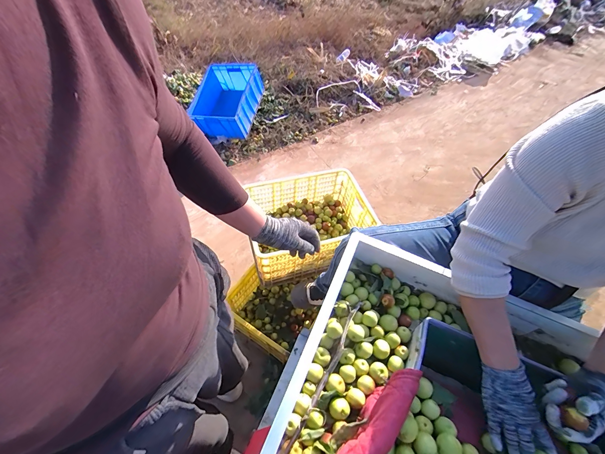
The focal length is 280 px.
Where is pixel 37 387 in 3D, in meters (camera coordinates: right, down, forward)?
(-0.154, 0.093, 0.162)

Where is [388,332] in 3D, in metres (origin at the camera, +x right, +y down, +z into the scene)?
(0.191, 0.232, 0.615)

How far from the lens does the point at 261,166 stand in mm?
2022

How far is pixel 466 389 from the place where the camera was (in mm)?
580

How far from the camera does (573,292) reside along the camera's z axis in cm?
58.7

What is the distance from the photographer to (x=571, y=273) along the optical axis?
1.790 feet

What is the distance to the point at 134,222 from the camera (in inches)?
8.11

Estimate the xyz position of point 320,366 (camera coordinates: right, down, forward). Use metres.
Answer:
(0.035, 0.272, 0.547)

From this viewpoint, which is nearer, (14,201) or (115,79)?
(14,201)

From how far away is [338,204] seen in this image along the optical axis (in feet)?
4.379

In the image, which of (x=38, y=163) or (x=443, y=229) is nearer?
(x=38, y=163)

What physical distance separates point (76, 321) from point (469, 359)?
2.173 ft

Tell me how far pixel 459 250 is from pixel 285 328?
892 millimetres

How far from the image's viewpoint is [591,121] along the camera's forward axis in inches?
15.87

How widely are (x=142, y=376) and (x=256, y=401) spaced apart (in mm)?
1016

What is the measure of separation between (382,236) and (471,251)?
9.42 inches

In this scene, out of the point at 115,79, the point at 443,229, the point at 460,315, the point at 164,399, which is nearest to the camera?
the point at 115,79

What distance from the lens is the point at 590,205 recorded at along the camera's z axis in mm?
444

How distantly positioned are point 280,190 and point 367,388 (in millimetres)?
855

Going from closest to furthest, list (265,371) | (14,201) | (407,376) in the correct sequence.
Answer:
(14,201) < (407,376) < (265,371)

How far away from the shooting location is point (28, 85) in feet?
0.486

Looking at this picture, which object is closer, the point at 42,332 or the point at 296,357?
the point at 42,332

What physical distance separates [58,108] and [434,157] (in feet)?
7.440
